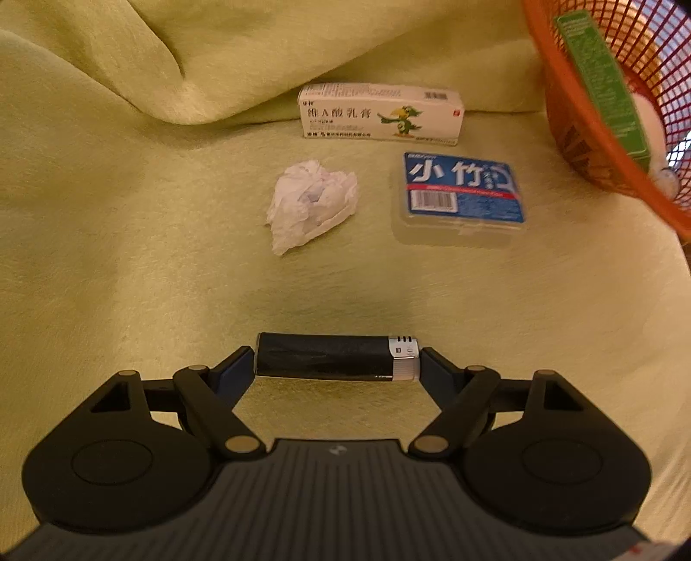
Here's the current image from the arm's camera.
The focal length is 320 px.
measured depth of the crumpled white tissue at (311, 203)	19.2 cm
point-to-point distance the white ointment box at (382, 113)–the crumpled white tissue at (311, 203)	9.7 cm
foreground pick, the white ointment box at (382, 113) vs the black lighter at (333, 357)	the black lighter
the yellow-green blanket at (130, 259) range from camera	19.0 cm
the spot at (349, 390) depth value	16.1 cm
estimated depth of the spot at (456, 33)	18.3 cm
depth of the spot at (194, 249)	19.0 cm
